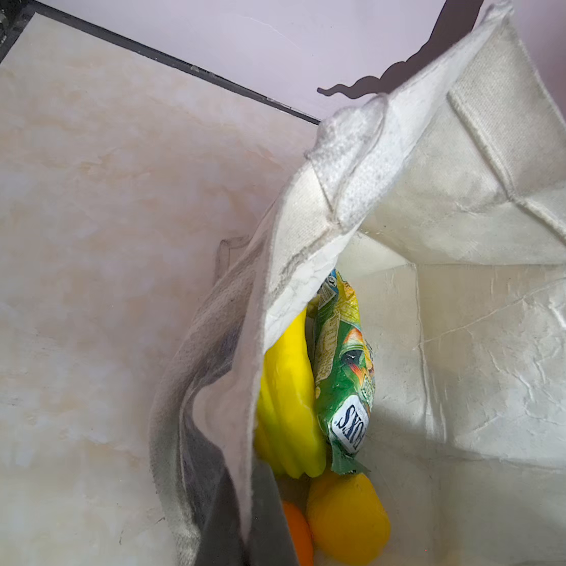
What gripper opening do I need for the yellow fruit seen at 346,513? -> The yellow fruit seen at 346,513: about 5.7 centimetres.
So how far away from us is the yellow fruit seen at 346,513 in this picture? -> I'd estimate 25.5 centimetres.
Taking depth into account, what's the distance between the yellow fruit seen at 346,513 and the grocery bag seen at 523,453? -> approx 14.8 centimetres
